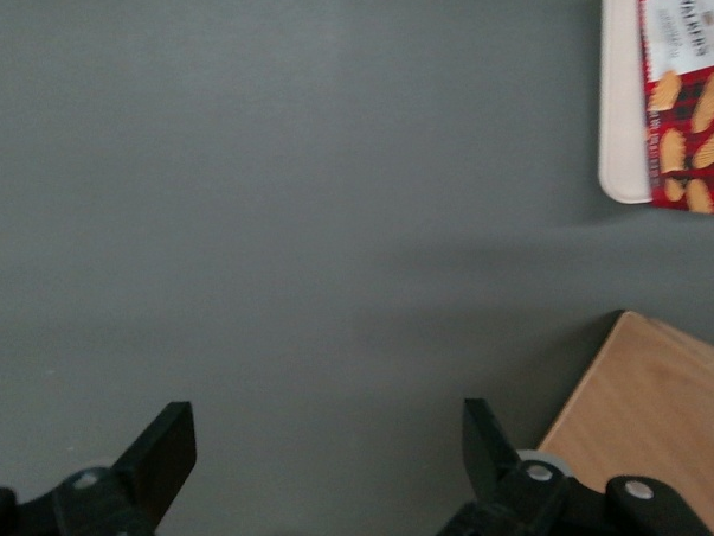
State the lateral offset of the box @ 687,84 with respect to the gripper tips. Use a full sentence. The arm's lateral step to align the jaws with the box @ 687,84 is 30.0 centimeters to the right.
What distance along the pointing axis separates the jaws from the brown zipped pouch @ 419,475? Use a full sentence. The camera can't see the brown zipped pouch from here.
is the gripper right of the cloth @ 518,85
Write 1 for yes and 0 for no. I can't see the cloth here.
